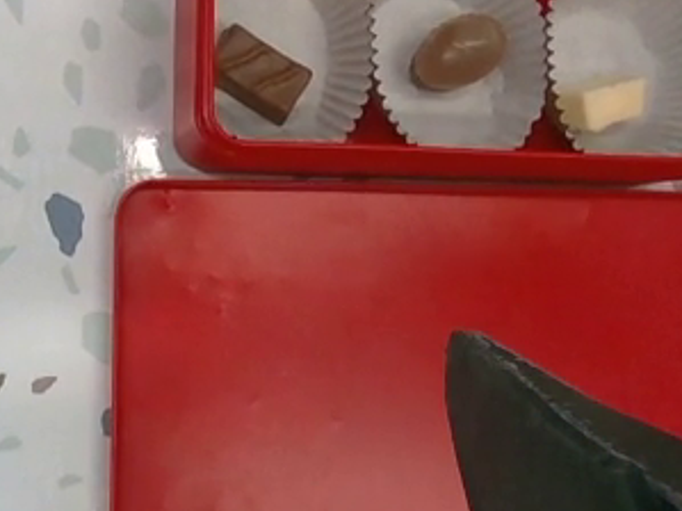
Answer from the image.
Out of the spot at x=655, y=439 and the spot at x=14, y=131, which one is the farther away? the spot at x=14, y=131
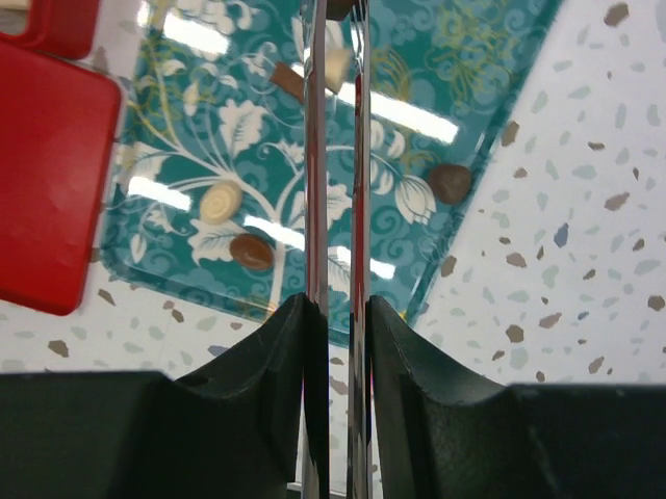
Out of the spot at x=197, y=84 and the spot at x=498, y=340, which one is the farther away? the spot at x=498, y=340
